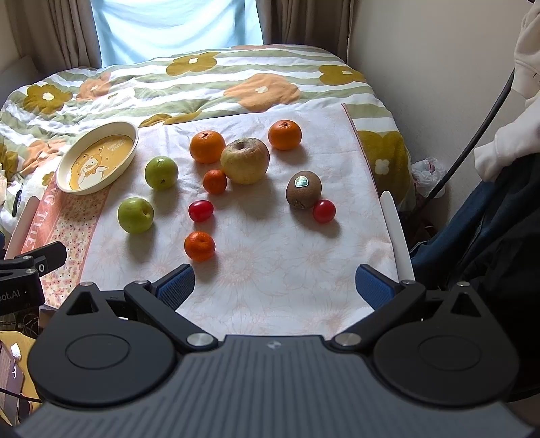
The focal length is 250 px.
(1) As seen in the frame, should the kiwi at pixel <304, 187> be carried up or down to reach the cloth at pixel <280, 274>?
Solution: Down
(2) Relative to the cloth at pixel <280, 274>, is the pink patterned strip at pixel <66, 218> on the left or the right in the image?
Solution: Left
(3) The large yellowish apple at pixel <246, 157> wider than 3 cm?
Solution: Yes
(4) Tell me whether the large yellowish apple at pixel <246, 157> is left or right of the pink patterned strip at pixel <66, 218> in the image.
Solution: Right
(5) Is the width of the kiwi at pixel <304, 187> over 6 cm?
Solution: No
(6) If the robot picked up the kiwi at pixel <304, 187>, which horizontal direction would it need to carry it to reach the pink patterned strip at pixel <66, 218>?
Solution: Left
